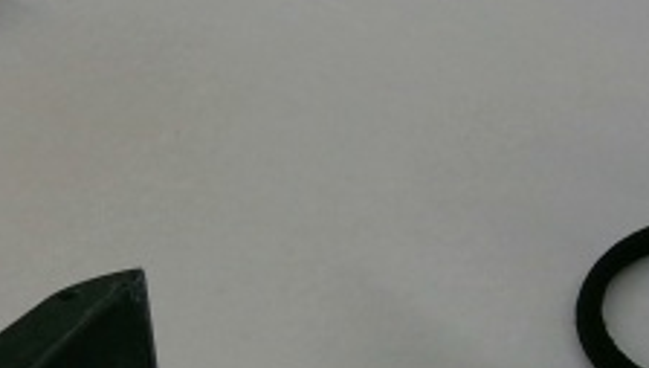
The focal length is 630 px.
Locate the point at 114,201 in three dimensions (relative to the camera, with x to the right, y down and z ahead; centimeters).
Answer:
(-6.6, 0.6, 21.0)

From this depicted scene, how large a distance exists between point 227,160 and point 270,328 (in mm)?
68

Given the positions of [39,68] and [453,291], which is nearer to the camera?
[453,291]

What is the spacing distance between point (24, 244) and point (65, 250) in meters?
0.017

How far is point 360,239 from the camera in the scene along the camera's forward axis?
0.559ft

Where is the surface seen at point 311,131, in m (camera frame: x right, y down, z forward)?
(-0.003, -0.016, 0.207)

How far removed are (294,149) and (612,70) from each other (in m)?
0.102

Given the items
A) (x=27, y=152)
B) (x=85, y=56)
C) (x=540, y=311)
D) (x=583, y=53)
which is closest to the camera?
(x=540, y=311)

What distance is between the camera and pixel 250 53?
247mm

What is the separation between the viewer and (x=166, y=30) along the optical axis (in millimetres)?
276

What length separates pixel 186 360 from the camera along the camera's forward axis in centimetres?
16.0

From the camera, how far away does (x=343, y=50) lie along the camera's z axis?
23.3 cm

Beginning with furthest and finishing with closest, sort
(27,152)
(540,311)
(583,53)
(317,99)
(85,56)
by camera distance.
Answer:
1. (85,56)
2. (27,152)
3. (317,99)
4. (583,53)
5. (540,311)

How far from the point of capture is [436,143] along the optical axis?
7.39 inches

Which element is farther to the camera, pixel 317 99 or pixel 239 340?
pixel 317 99

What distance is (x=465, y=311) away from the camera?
0.146m

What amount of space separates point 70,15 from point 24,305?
0.163 metres

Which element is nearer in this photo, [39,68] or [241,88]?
[241,88]

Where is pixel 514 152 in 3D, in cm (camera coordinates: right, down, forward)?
(5.4, -0.9, 17.7)

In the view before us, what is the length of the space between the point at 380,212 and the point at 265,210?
0.117 feet

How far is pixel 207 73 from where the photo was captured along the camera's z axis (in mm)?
246

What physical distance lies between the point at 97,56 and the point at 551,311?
0.704 feet

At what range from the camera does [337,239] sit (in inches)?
6.81
